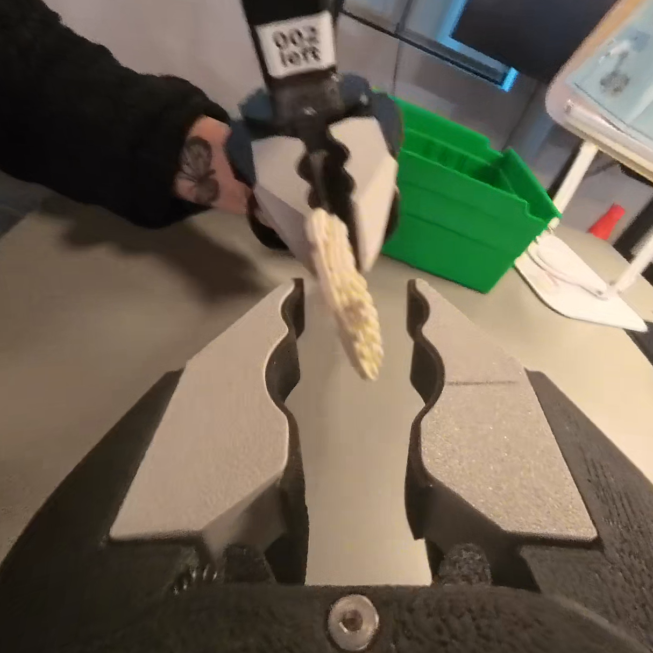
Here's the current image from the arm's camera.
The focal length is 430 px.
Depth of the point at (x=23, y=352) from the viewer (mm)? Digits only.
225
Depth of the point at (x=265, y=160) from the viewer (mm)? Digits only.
204
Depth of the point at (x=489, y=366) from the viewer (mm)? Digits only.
93
